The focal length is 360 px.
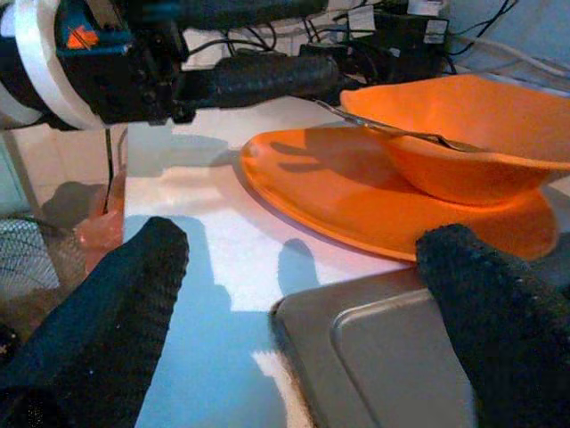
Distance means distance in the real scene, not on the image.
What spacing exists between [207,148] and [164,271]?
11.03 inches

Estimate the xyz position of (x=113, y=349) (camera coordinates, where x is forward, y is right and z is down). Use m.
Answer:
(0.062, -0.029, 0.024)

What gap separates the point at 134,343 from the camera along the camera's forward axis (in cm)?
6.9

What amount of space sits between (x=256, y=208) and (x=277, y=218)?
19 millimetres

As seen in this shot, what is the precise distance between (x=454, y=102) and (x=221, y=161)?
221mm

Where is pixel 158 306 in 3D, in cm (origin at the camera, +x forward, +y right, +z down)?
(8.0, -2.7, 2.2)

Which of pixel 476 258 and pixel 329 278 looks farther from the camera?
pixel 329 278

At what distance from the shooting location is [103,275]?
0.232ft

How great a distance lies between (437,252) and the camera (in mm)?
91

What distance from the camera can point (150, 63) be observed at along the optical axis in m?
0.15

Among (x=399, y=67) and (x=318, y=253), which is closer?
(x=318, y=253)

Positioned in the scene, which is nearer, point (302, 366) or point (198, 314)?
point (302, 366)

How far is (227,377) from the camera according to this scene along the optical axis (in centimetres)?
14.7

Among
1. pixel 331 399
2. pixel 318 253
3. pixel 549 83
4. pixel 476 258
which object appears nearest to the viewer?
pixel 476 258

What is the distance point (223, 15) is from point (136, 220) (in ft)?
0.48

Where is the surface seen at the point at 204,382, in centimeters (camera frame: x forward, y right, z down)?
(14.6, -3.1, 7.1)

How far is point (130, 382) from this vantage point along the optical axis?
0.07m

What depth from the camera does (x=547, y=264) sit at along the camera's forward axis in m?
0.21

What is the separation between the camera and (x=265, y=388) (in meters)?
0.14

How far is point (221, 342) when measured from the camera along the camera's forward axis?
162 mm

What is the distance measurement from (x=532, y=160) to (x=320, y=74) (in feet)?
0.39

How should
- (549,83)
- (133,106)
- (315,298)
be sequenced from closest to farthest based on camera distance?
1. (133,106)
2. (315,298)
3. (549,83)
